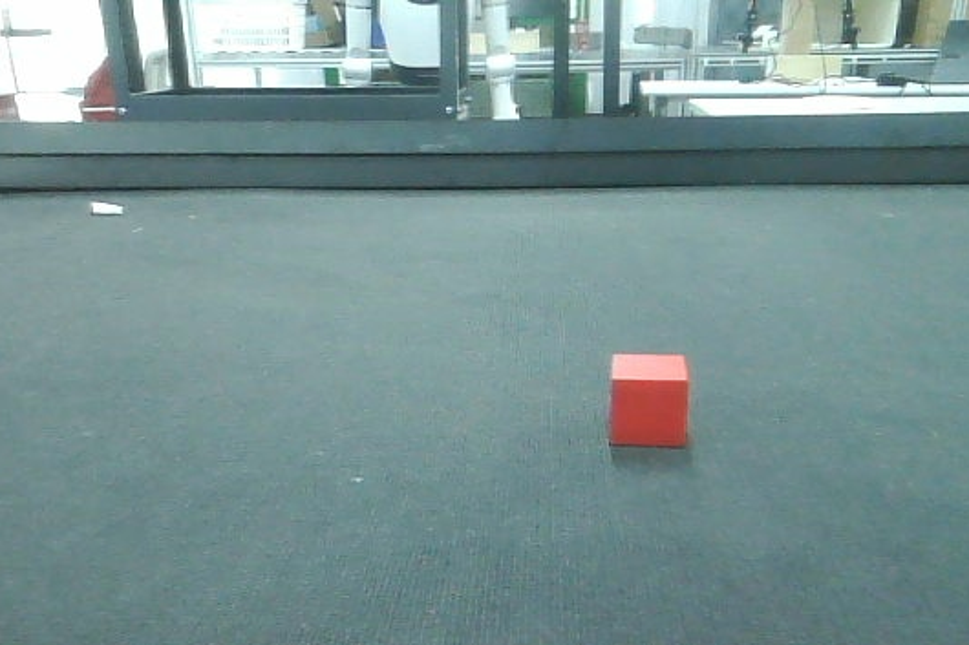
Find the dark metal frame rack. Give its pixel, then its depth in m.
(448, 101), 1.826 m
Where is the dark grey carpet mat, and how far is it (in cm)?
(309, 441), 45.0 cm
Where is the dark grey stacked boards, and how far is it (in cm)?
(845, 147), 103.7 cm
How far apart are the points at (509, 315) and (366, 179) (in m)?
0.534
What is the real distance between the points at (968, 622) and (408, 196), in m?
0.905
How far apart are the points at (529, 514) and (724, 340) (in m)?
0.258
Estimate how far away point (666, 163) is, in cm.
106.1
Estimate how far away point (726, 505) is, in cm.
37.5
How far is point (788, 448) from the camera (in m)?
0.428
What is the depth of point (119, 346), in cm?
59.1
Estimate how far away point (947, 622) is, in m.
0.298
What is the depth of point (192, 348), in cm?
58.5
